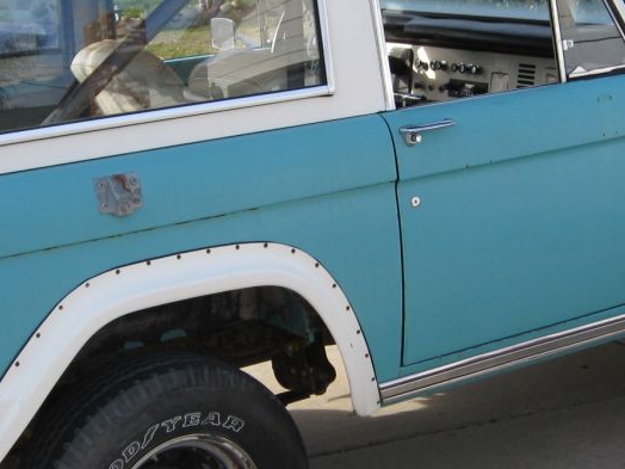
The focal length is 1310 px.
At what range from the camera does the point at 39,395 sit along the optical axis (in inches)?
126

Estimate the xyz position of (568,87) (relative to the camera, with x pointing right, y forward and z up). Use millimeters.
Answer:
(793, 4073, 455)

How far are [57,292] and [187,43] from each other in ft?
2.70

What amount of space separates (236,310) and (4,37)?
1.03 metres

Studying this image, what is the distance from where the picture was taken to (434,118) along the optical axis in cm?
376

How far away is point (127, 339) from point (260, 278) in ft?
1.60

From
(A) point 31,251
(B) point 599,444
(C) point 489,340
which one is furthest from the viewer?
(B) point 599,444

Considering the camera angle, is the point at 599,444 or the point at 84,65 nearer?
the point at 84,65

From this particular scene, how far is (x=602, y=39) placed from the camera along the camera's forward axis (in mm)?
4214

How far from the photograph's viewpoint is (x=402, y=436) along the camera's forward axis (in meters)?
4.96

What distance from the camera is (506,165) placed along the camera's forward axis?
153 inches

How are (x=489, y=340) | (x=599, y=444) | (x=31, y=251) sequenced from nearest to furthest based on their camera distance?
(x=31, y=251), (x=489, y=340), (x=599, y=444)

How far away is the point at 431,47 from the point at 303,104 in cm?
133

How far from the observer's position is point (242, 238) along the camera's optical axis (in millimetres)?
3427

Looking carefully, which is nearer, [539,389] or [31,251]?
[31,251]

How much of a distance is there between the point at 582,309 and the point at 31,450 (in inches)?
71.1

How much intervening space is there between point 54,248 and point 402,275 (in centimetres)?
105

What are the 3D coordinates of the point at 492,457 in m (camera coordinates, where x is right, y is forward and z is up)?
(0.65, 4.74, -0.80)

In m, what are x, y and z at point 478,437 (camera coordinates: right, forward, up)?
(0.62, 4.92, -0.76)

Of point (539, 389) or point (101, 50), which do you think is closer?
point (101, 50)

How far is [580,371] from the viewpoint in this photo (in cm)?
553

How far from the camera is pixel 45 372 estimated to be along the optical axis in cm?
319

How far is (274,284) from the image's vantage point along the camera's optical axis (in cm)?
347
